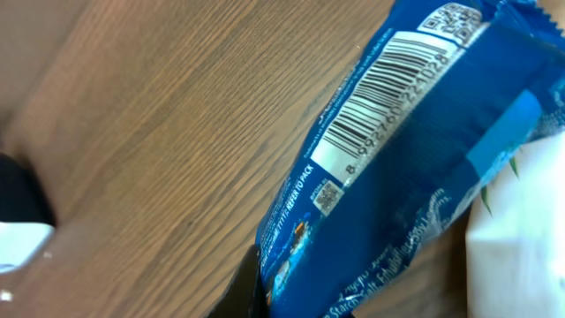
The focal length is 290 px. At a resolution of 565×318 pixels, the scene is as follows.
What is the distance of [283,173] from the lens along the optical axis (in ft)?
0.662

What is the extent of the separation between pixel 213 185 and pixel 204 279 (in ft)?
0.243

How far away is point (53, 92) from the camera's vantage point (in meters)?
0.317

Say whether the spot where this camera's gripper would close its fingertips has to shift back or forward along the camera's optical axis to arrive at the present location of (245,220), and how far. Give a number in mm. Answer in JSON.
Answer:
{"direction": "forward", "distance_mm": 116}

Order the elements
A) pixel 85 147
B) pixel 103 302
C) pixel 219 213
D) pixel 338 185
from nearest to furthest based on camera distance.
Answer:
pixel 338 185
pixel 219 213
pixel 103 302
pixel 85 147

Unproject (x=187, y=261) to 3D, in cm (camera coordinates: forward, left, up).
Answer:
(22.9, 7.4, -8.3)

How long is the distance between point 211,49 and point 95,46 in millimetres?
149

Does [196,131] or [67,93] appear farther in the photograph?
[67,93]

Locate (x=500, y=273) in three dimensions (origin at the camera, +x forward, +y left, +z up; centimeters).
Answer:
(14.0, -10.9, -5.7)

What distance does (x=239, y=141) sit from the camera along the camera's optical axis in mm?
218

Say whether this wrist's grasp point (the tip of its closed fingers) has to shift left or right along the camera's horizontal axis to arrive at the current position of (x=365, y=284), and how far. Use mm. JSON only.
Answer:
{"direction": "right", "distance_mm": 18}

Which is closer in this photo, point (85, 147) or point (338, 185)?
point (338, 185)

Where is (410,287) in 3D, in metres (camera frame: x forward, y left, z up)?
(0.167, -0.076, -0.076)

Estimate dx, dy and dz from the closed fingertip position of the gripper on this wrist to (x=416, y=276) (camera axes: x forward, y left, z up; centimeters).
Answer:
(7.1, -8.0, -3.5)

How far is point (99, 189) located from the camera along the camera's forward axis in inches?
10.86

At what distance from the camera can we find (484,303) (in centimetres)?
14.3

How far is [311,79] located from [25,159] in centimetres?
34.8

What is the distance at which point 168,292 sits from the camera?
23.5 centimetres

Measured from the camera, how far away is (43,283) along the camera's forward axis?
300 millimetres

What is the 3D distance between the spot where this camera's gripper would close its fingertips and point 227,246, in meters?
0.132

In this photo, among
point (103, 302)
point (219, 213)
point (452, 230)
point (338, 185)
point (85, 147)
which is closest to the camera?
point (338, 185)

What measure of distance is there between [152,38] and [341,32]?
0.175m

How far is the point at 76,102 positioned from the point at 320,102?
0.264 meters

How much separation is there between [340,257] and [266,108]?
164 millimetres

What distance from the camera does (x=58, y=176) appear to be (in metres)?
0.303

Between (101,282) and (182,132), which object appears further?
(101,282)

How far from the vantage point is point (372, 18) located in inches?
7.26
